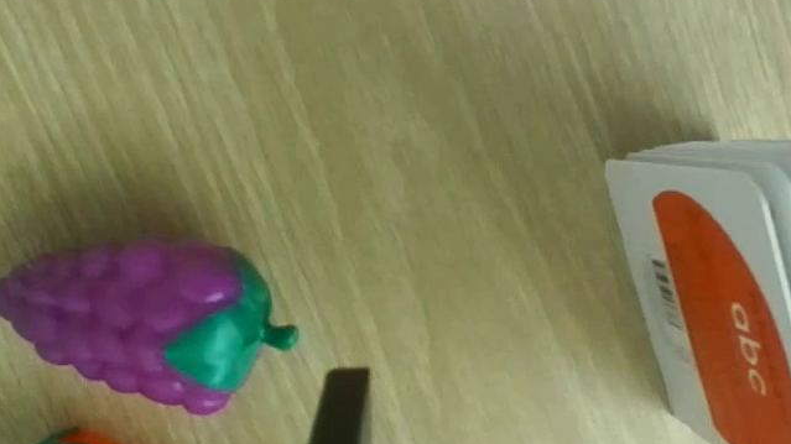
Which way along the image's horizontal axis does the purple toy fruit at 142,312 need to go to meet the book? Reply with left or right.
Right
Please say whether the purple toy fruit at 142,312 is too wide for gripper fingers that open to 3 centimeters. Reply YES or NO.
YES
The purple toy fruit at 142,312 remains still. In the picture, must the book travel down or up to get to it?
Down
